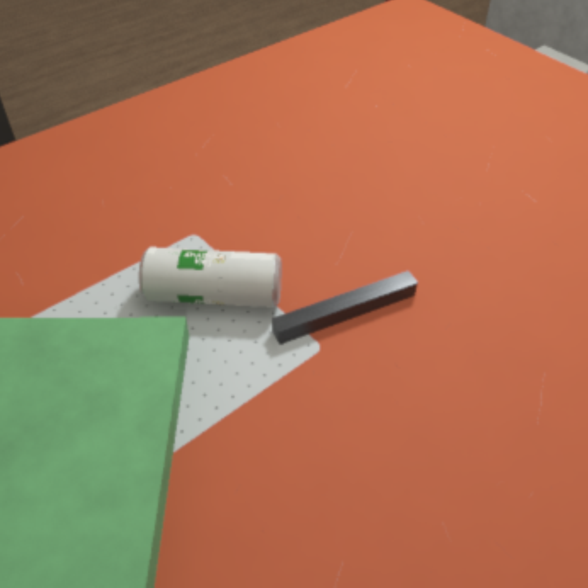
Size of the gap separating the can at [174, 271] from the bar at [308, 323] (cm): 1.6cm
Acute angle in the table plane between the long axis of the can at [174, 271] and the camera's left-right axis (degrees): 4°
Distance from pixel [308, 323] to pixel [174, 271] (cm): 13.8cm
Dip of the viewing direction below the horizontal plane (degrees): 47°
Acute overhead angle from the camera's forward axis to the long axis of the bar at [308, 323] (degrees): 66°
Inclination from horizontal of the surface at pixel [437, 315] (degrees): 0°
